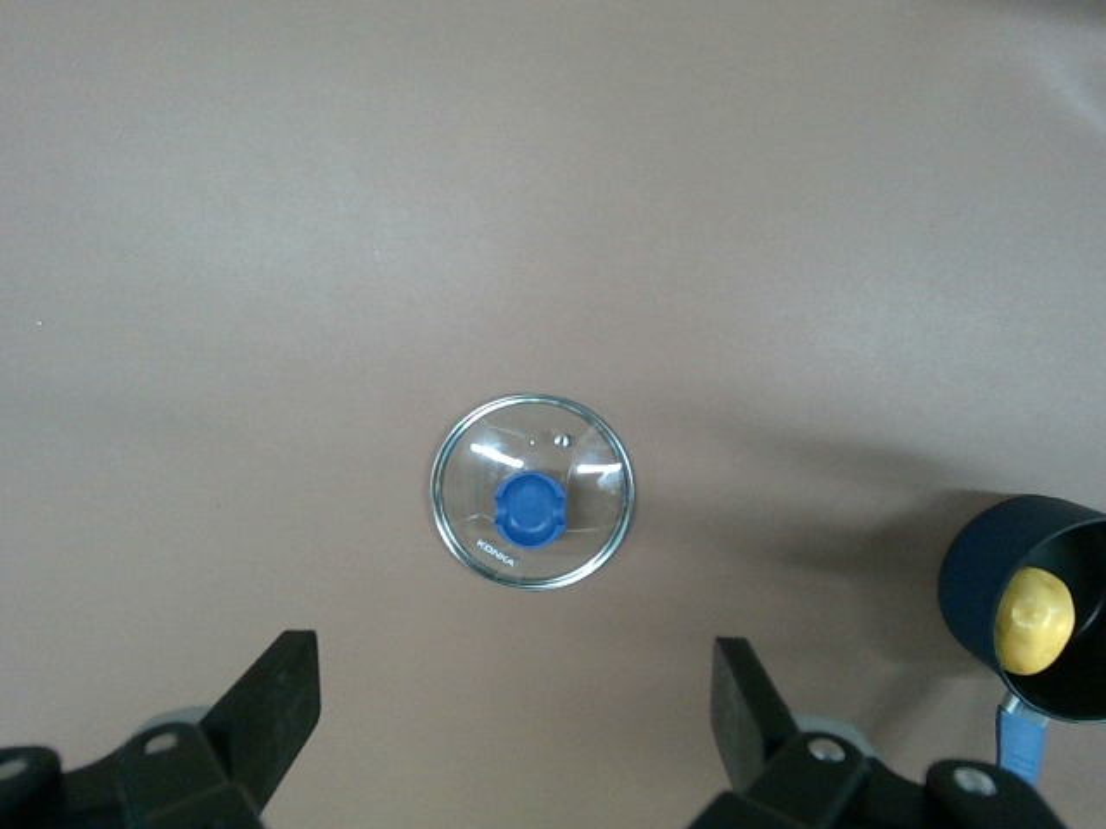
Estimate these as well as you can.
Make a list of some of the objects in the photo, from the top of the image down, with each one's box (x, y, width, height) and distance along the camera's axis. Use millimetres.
1. glass pot lid: [432, 394, 202, 197]; 514 mm
2. dark blue pot: [938, 496, 168, 226]; 565 mm
3. yellow potato: [994, 566, 81, 109]; 523 mm

